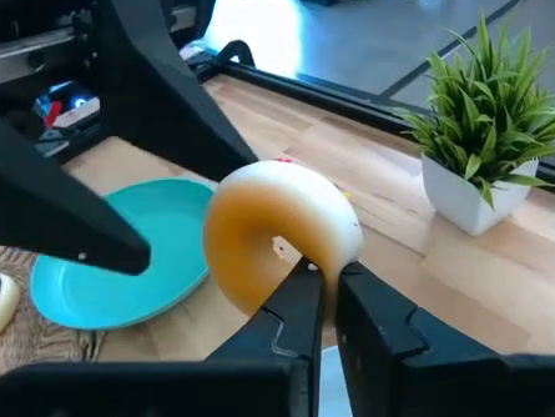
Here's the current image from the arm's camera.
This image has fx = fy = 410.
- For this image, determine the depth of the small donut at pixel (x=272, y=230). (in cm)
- The depth is 10.4 cm.
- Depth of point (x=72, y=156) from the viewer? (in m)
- 0.640 m or so.
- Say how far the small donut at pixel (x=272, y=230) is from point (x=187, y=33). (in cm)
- Just about 12.0 cm.
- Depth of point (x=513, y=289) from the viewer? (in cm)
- Its depth is about 30.4 cm.
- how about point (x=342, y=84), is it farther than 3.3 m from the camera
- nope
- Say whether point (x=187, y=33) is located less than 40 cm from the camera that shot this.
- yep
